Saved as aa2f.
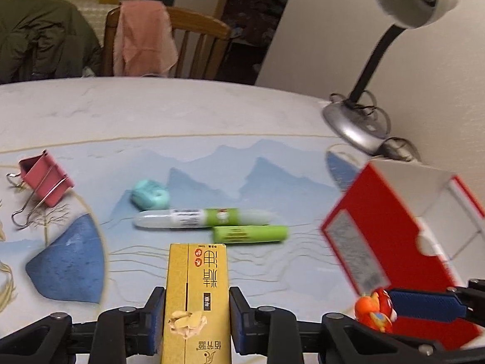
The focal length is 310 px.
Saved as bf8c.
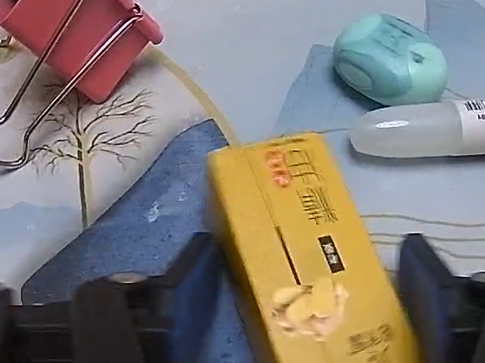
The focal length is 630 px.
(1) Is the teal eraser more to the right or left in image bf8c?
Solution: right
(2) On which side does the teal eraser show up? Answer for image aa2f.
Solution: left
